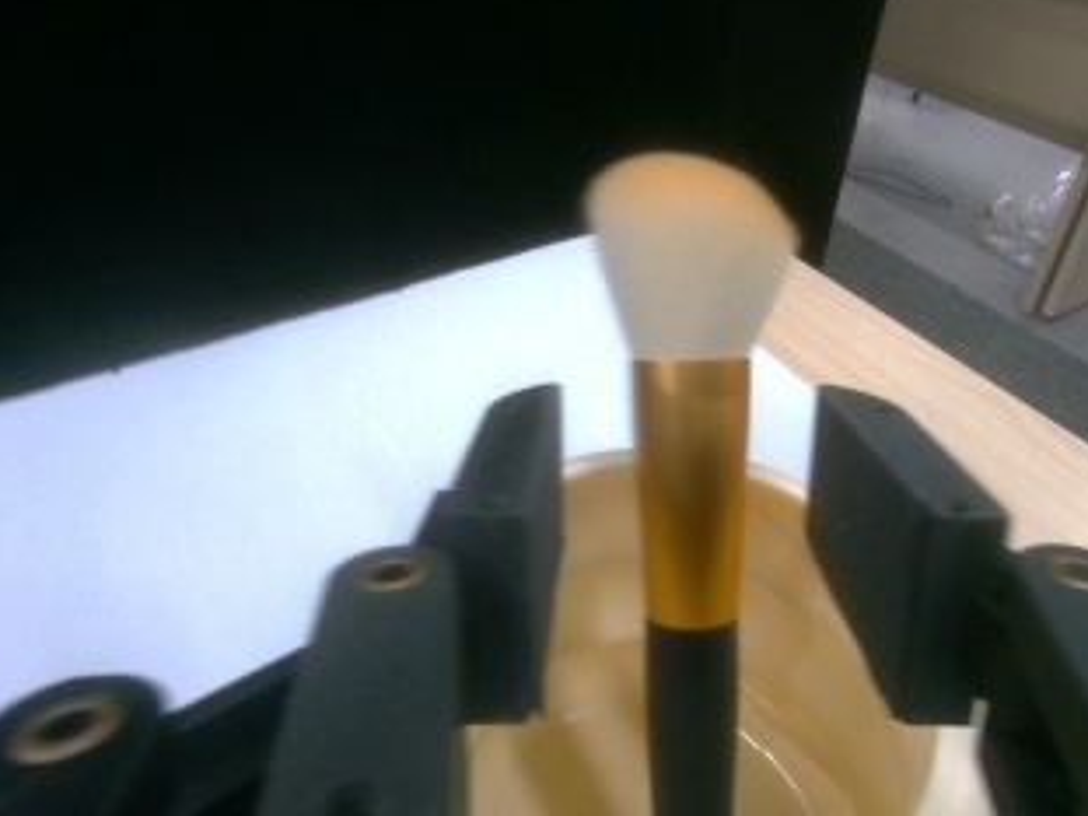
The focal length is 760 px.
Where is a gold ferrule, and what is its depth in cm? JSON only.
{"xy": [687, 390], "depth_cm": 9.4}
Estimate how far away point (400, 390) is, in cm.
31.7
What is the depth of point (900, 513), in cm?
7.7
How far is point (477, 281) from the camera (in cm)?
38.4
